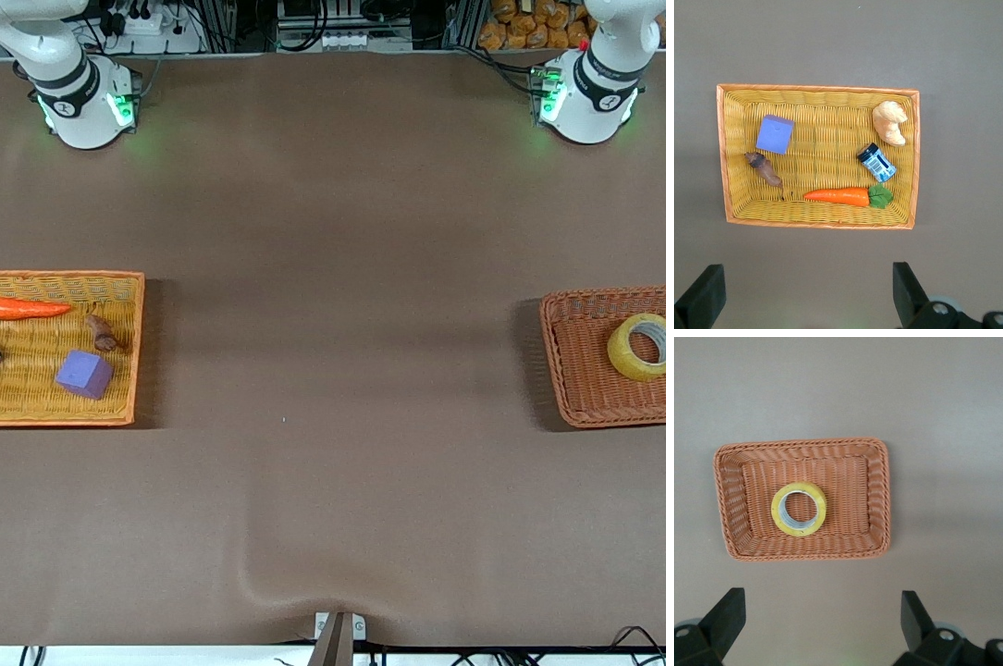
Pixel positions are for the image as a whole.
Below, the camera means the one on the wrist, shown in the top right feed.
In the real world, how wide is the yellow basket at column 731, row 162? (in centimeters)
Something like 28.1 cm.
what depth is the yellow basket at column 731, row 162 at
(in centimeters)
The yellow basket at column 731, row 162 sits about 58.7 cm away.
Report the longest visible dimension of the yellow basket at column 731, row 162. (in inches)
Around 15.7 in long.
